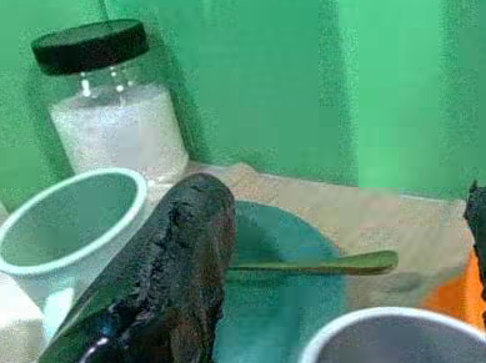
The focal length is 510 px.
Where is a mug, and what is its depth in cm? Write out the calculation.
Pixel: (66, 232)
Opposite edges: (21, 288), (116, 168)
Size in pixels = √((116 − 21)² + (288 − 168)²) = 153 px
Physical size ≈ 8.0 cm
Depth = focal length × physical size / size in pixels = 510 × 8.0 / 153 = 26.7 cm
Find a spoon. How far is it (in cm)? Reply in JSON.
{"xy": [372, 263], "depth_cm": 31.7}
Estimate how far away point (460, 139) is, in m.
0.36
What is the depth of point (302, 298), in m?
0.29
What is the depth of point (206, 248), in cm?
8.0
